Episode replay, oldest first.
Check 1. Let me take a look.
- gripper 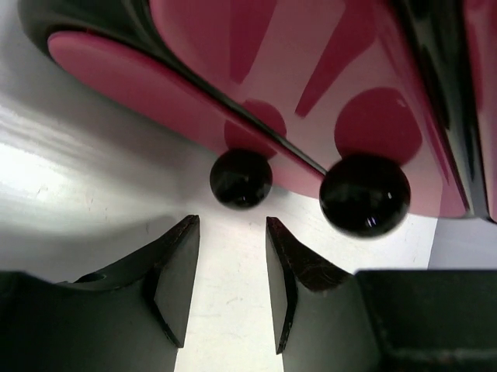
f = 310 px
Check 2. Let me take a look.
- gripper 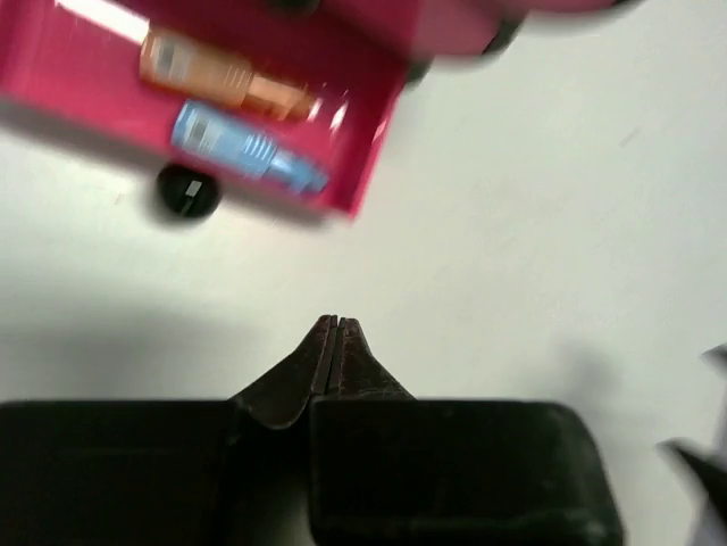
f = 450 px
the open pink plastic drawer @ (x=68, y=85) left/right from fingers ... left by 12.6 cm
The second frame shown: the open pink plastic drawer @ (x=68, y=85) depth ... 20.1 cm
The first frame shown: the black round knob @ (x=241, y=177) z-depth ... 13.2 cm
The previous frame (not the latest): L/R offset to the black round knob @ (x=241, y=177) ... right by 0.5 cm
